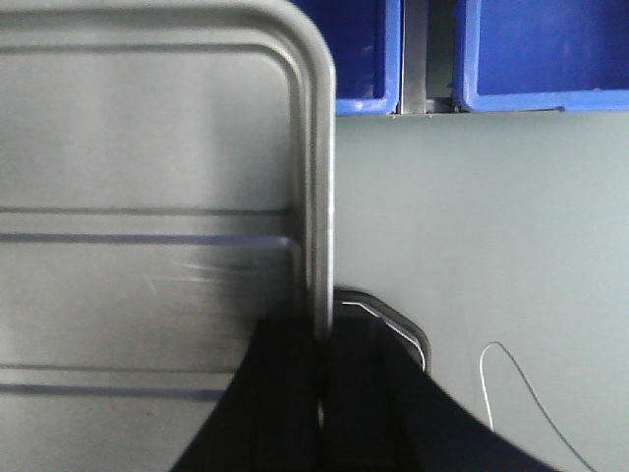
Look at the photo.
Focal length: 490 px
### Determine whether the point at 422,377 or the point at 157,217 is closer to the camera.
Of the point at 422,377 and the point at 157,217, the camera is closer to the point at 422,377.

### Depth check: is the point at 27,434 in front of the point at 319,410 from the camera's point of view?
No

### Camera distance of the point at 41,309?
The distance between the lens and the point at 41,309 is 13.4 cm.

